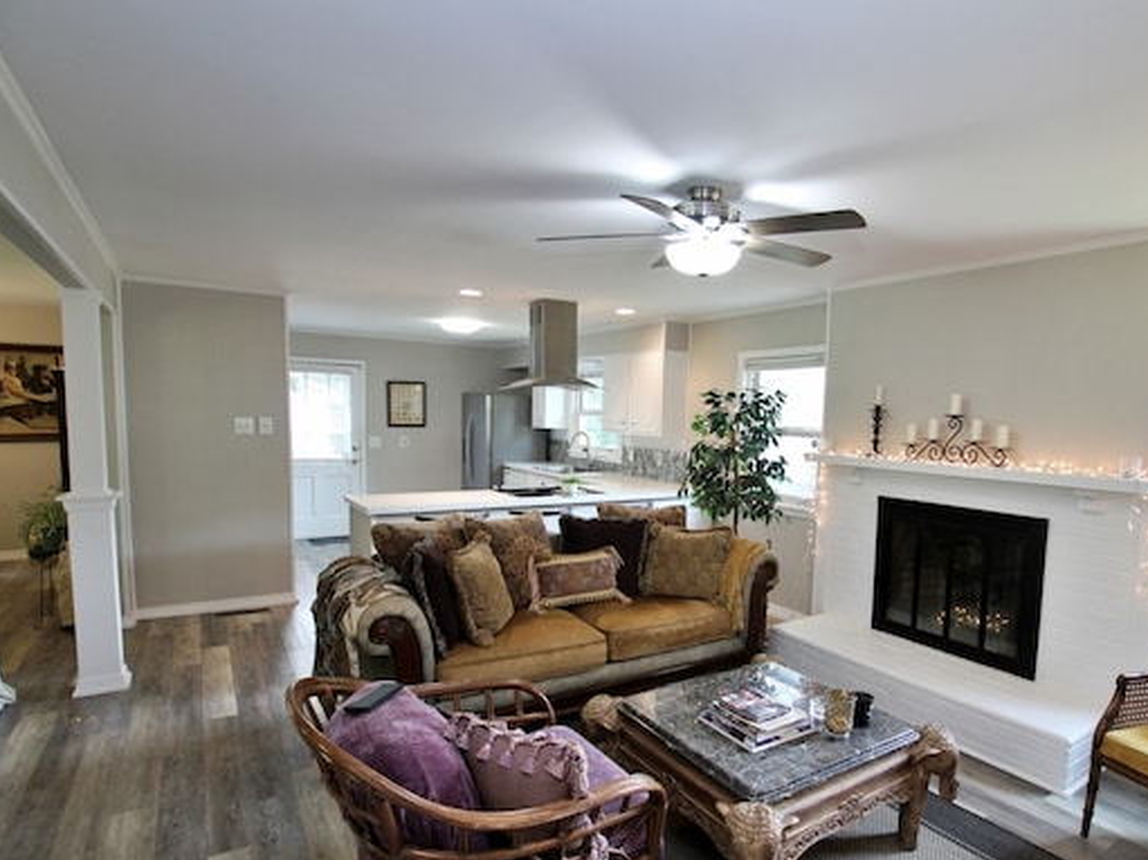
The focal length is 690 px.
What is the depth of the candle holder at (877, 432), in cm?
417.6
